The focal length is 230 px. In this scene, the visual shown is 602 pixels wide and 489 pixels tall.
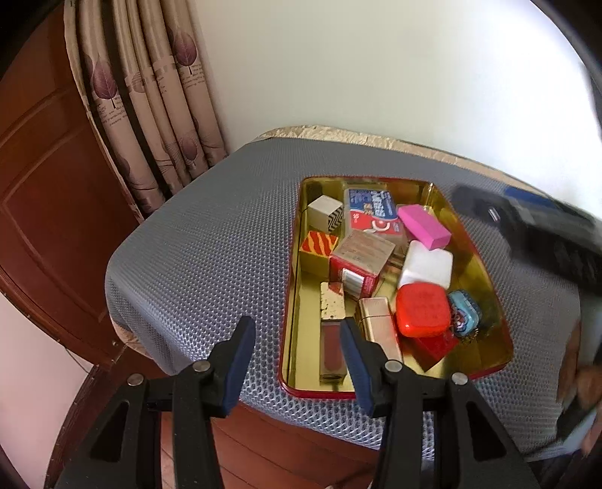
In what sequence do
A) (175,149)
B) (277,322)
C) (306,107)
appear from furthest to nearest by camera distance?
(175,149), (306,107), (277,322)

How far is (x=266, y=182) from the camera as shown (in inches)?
14.68

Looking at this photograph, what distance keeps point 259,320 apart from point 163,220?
26.6 cm

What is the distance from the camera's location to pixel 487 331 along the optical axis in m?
0.14

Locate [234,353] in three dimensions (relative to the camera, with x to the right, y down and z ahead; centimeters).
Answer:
(-2.5, 3.7, 8.5)

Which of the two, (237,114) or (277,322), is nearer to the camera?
(277,322)

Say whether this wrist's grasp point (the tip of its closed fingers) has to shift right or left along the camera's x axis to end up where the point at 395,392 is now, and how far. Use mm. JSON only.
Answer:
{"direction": "right", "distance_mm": 33}

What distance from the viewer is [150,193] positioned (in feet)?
1.91

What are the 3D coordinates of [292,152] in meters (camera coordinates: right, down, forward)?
(-0.011, -0.228, 0.451)

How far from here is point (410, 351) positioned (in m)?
0.16

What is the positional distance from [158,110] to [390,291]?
75.9 centimetres

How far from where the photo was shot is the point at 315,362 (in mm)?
173

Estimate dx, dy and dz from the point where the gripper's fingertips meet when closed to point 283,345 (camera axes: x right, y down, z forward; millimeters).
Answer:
(-9, 19, 9)

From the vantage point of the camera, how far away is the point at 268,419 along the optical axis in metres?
0.59

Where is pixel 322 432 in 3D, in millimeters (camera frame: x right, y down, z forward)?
(20, 141, 151)

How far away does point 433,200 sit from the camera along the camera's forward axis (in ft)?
0.82

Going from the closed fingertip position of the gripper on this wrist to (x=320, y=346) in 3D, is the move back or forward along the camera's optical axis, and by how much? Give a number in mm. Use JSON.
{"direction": "forward", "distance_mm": 34}

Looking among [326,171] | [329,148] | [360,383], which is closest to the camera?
[360,383]

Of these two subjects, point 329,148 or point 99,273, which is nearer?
point 329,148

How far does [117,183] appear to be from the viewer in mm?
499

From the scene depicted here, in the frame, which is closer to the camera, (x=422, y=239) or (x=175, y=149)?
(x=422, y=239)

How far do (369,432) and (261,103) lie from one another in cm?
76.3

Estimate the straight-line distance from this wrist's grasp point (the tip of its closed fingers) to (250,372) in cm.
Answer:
8.5

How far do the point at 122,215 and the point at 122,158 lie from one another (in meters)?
0.19

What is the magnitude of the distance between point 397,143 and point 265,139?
327 mm

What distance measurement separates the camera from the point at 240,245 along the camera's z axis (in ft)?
0.91

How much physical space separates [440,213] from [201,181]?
0.42m
